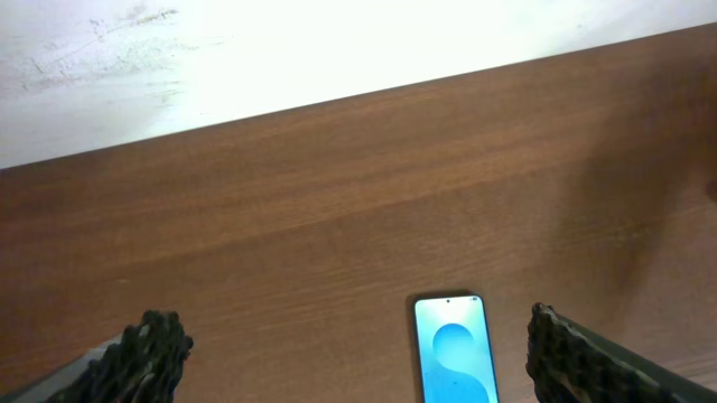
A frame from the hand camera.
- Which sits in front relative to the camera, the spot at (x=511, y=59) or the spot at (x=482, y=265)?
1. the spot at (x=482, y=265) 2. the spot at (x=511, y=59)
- 1
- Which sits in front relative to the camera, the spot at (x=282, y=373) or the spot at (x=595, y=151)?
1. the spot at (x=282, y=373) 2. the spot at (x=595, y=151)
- 1
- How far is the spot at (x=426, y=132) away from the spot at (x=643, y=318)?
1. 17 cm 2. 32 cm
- 2
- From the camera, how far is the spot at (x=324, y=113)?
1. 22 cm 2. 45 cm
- 2
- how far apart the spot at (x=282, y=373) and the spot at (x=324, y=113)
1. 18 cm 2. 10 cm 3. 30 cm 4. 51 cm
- 3
